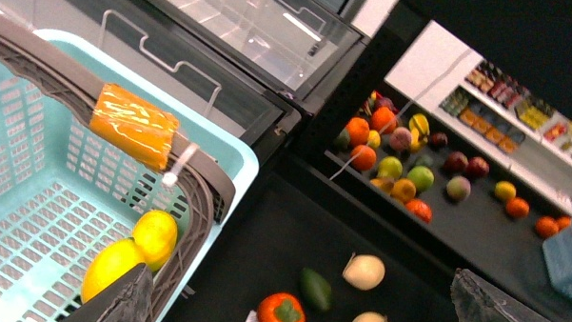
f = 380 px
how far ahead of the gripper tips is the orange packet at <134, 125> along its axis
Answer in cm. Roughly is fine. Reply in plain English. Along the gripper's pointing direction, the orange packet at <134, 125> lies ahead of the fingertips by 12cm.
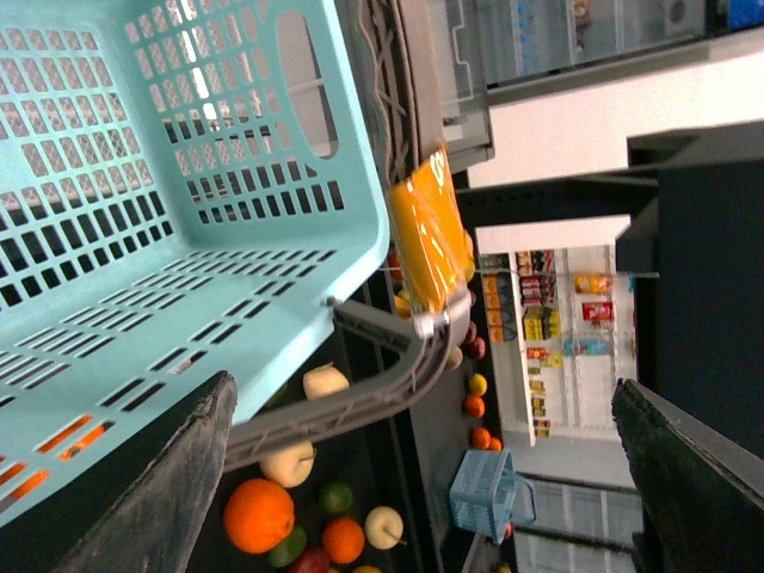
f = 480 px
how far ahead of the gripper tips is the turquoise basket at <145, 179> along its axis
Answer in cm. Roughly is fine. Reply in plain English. Along the gripper's pointing direction, the turquoise basket at <145, 179> lies ahead of the fingertips by 32cm.
